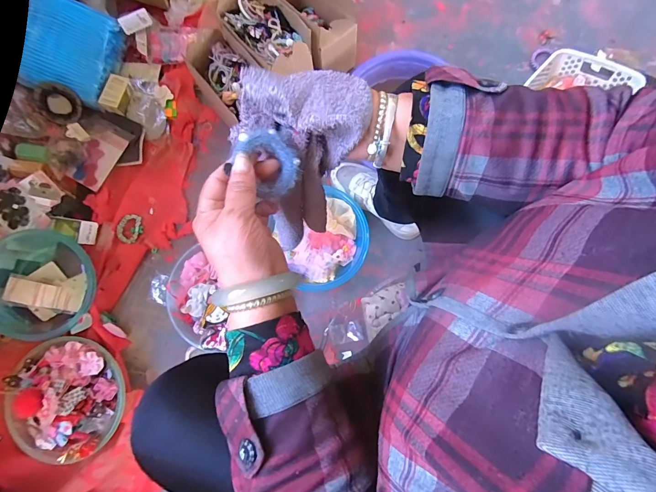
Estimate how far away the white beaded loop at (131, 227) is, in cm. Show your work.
Opposite edges: (129, 214), (129, 244)
True size ≈ 7.0 cm
Apparent size = 244 - 214 = 30 px
Focal length ≈ 350 px
Distance from the camera = focal length × true size / apparent size = 350 × 7.0 / 30 = 81.7 cm
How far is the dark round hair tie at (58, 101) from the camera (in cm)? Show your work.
Opposite edges: (35, 101), (81, 101)
True size ≈ 10.8 cm
Apparent size = 81 - 35 = 46 px
Distance from the camera = focal length × true size / apparent size = 350 × 10.8 / 46 = 82.2 cm
